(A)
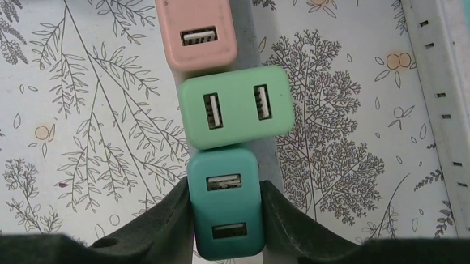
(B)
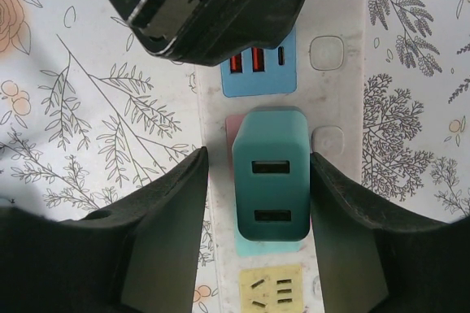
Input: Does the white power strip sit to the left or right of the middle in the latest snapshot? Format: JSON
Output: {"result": "right"}
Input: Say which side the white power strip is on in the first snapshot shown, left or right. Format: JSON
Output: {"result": "right"}
